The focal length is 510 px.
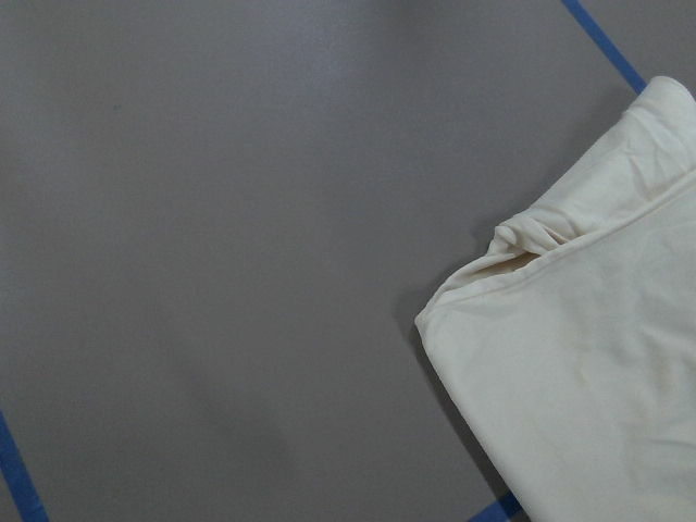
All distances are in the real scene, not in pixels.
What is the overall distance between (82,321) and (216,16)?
0.191 m

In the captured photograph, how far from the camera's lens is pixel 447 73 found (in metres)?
0.301

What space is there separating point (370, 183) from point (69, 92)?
0.580ft

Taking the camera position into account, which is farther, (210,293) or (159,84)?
(159,84)

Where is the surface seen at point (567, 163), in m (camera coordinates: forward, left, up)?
(0.290, -0.125, 0.057)

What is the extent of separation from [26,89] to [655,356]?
37.1cm

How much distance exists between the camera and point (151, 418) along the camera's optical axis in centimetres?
24.3

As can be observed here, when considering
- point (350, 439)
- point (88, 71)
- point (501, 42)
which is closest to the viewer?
point (350, 439)

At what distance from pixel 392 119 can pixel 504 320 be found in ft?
0.422

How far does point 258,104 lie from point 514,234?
0.528 feet

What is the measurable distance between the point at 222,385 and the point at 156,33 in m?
0.208

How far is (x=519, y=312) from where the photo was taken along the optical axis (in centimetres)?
26.5

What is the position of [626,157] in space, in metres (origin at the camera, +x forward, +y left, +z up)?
(0.292, -0.161, 0.062)

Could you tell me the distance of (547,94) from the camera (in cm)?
30.1

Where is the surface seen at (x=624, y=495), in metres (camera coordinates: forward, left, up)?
(0.245, -0.134, -0.112)

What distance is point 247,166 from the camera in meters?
0.278

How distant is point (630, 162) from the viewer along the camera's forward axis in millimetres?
291

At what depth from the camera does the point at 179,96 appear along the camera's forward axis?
287 millimetres

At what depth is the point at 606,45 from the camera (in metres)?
0.312

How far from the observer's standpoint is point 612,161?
0.291 m

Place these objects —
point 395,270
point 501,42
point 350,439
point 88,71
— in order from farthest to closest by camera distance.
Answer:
point 501,42, point 88,71, point 395,270, point 350,439

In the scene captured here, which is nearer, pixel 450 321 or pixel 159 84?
pixel 450 321

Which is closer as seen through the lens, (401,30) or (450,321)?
(450,321)
